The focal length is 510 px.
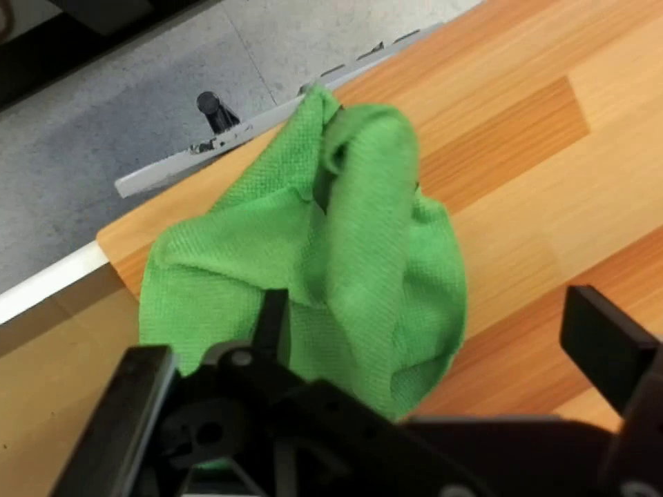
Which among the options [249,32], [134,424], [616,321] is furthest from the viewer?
[249,32]

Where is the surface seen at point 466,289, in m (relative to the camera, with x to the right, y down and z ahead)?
(0.072, 0.022, 0.269)

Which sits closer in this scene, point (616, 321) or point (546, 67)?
point (616, 321)

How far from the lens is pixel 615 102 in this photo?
0.253 m

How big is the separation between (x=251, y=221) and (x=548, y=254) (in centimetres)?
15.6

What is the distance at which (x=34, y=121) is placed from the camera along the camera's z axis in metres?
0.775

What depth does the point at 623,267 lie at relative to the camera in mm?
270

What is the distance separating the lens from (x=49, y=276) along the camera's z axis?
0.859ft

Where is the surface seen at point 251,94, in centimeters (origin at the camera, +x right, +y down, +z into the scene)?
(-12.6, -24.1, 79.8)

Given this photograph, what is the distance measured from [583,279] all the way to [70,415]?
0.337 m

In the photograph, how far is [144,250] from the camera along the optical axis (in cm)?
25.0

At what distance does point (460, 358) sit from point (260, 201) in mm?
140

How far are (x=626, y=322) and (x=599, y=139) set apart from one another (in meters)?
0.159

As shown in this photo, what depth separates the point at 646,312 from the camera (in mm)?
276

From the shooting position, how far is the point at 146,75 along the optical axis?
778 mm

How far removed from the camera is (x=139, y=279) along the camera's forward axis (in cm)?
25.2

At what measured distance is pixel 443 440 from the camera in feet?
0.294

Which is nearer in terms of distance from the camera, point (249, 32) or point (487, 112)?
point (487, 112)

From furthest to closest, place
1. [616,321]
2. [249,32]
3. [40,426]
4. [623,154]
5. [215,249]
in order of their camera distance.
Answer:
[249,32] → [40,426] → [623,154] → [215,249] → [616,321]

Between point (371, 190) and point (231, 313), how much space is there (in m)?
0.083

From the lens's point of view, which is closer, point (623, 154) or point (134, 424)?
point (134, 424)

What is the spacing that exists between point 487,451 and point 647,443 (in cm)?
2.5

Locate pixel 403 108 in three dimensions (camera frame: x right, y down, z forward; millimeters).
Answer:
(35, -68, 247)
